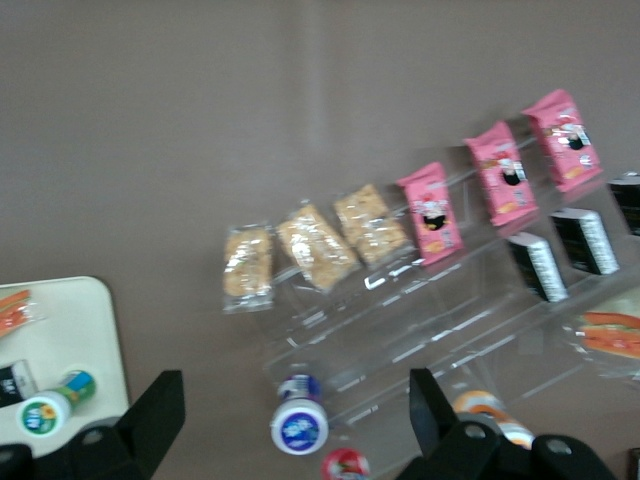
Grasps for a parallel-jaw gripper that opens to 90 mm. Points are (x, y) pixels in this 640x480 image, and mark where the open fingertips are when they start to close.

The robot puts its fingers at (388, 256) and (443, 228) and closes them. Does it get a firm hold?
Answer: No

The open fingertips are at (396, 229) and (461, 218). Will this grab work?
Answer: Yes

